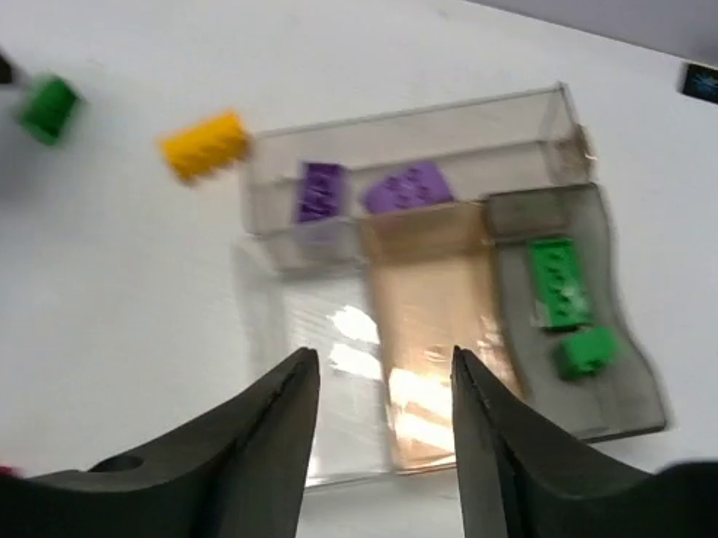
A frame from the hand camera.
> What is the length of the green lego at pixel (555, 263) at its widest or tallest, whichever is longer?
Around 2.6 inches
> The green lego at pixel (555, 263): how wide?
Around 1.3 inches
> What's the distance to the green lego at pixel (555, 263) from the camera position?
Around 16.1 inches
